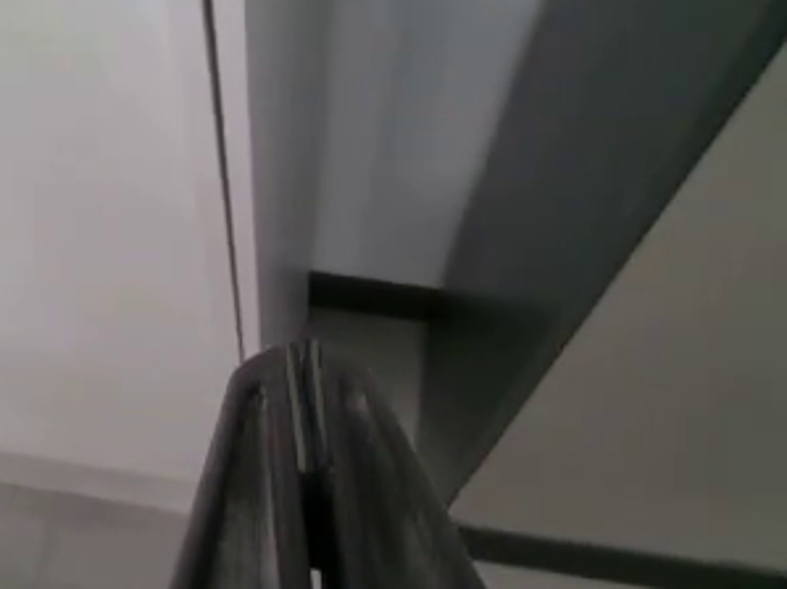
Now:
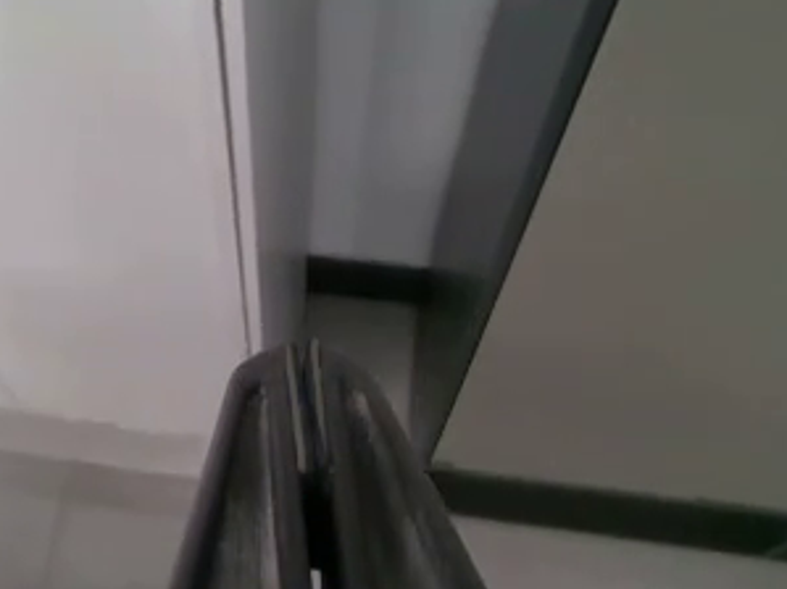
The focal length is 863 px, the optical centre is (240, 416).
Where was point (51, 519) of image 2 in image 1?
[36, 556]
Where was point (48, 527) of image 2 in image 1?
[33, 564]
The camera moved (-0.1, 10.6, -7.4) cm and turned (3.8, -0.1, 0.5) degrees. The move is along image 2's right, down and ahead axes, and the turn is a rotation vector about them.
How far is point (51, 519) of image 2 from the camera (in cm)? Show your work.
Match in image 1: (36, 556)
Lens distortion: small
Corrected for the turn = (36, 556) rotated by (-3.8, 0.1, -0.5) degrees = (36, 617)
Parallax in y = 617 - 519 = 98 px
Pixels from centre = 617 - 416 = 201 px
Depth = (focal length × move down - pixels from centre × move ahead) / parallax = (863 × 10.6 - 201 × (-7.4)) / 98 = (9147.8 - (-1487.4)) / 98 = 10635.2 / 98 = 108.5 cm
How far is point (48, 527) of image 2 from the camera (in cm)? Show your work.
Match in image 1: (33, 564)
Lens distortion: small
Corrected for the turn = (33, 564) rotated by (-3.8, 0.1, -0.5) degrees = (33, 625)
Parallax in y = 625 - 527 = 98 px
Pixels from centre = 625 - 416 = 209 px
Depth = (focal length × move down - pixels from centre × move ahead) / parallax = (863 × 10.6 - 209 × (-7.4)) / 98 = (9147.8 - (-1546.6)) / 98 = 10694.4 / 98 = 109.1 cm
